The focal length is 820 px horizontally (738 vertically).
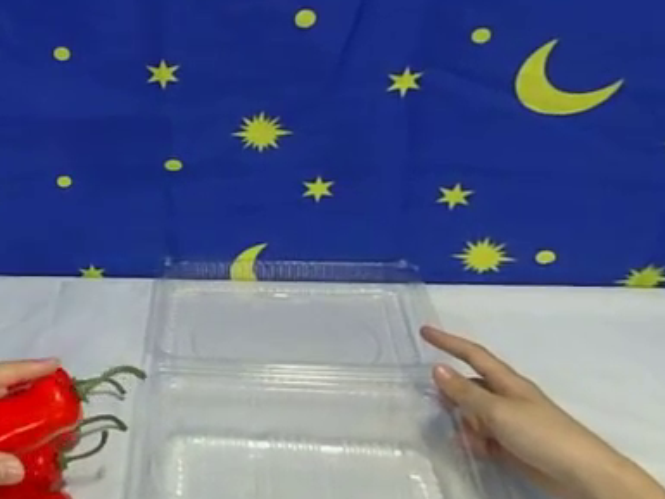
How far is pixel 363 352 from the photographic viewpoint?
724 mm

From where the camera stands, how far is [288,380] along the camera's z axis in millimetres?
687

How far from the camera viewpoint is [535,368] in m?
0.739

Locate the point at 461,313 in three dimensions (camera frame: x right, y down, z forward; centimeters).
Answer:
(9.8, 5.7, 74.9)

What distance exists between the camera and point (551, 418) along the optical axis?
57.6 centimetres

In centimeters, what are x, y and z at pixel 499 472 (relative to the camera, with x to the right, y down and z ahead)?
(10.6, 17.0, 65.2)

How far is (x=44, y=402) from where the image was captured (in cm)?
42.0

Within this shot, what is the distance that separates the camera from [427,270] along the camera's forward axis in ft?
2.590

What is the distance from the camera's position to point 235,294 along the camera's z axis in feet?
2.503

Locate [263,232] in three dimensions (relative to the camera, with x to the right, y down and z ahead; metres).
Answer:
(-0.060, -0.016, 0.758)

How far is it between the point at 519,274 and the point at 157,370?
1.080 ft

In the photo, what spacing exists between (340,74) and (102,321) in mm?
312

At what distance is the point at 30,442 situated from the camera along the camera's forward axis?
417mm

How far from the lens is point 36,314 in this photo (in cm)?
72.4
